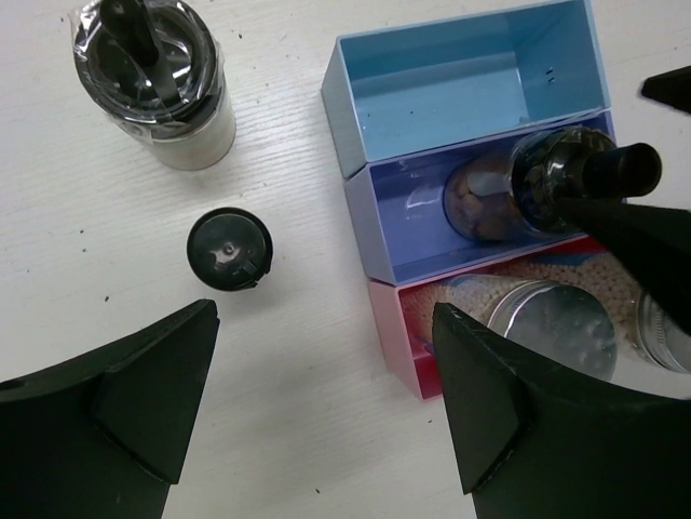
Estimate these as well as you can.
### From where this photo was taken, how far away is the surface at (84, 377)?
The depth is 3.1 inches.

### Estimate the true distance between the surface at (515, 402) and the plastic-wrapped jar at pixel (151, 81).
Around 7.6 inches, point to point.

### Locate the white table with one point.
(313, 433)

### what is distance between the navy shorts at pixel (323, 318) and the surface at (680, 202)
I can't see the navy shorts here.

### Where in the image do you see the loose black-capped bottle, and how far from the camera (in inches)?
(228, 249), 8.0 inches

